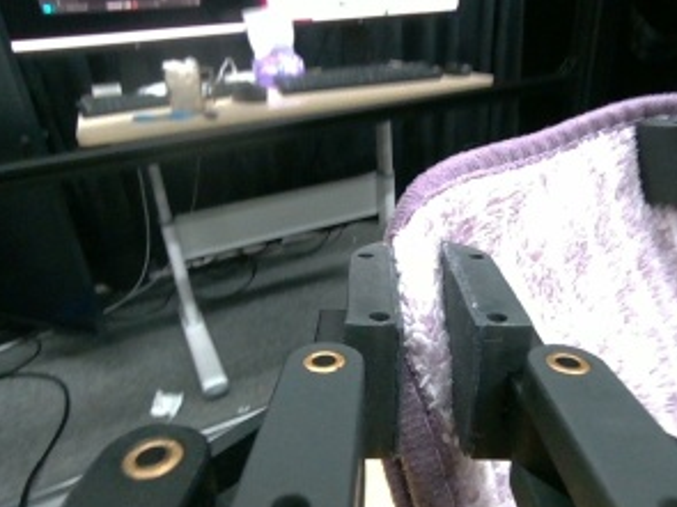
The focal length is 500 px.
**Question:** Locate a keyboard with one point. Answer NOT_FOUND if you can't see it.
**Answer:** column 368, row 74

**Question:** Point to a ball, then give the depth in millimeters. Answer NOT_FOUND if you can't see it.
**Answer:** NOT_FOUND

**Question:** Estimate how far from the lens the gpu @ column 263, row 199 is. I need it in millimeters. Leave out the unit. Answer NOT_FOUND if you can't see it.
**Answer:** NOT_FOUND

**Question:** At which pixel can you see the towel, and how far away, in millimeters? Answer NOT_FOUND if you can't see it.
**Answer:** column 581, row 281, 127 mm

